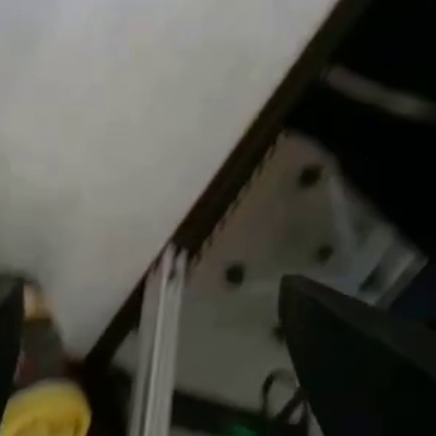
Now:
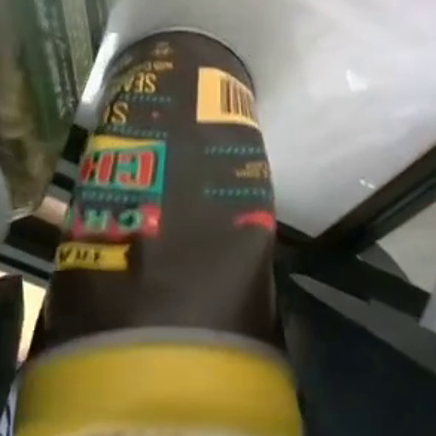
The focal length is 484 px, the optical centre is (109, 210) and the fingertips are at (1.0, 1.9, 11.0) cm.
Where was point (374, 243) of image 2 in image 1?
[110, 359]
